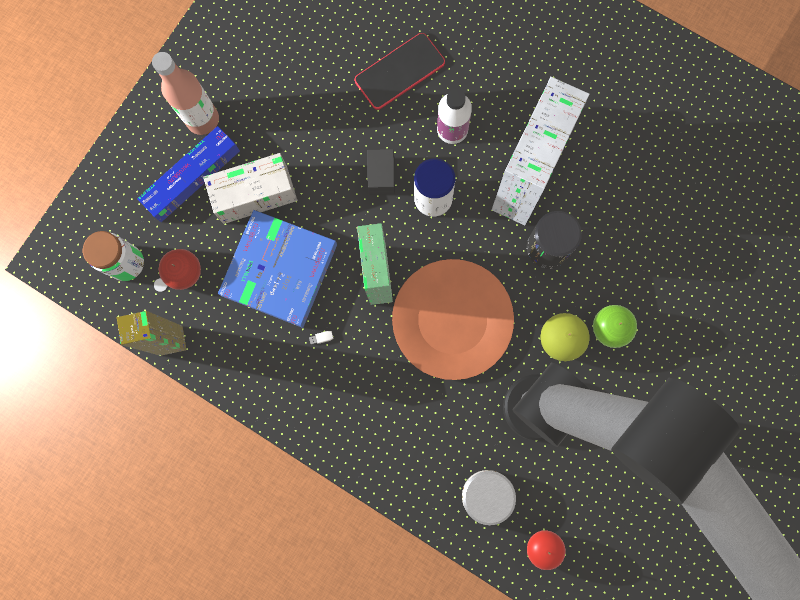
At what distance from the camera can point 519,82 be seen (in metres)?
1.449

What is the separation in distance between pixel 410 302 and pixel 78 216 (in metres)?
0.601

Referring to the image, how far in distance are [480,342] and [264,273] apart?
15.01 inches

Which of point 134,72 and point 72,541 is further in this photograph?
point 134,72

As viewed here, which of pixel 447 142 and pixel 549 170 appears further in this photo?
pixel 447 142

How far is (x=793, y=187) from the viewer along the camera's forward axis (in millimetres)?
1408

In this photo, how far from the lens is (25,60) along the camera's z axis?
233.3 centimetres

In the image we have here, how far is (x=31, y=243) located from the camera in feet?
4.671

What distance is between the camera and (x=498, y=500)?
4.283 ft

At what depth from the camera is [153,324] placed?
4.037 ft

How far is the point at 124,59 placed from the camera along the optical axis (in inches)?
91.62

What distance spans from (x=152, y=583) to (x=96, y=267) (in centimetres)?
113.2

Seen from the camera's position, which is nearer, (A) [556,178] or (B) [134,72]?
(A) [556,178]

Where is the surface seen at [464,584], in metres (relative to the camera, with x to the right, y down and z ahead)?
(0.165, 0.726, 2.088)

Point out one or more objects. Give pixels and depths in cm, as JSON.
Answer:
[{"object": "box", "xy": [381, 172], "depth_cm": 138.1}]

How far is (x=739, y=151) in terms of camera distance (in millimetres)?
1420

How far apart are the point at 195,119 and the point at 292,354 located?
0.428m

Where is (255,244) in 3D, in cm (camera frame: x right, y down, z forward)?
(-24.4, -9.4, 138.3)
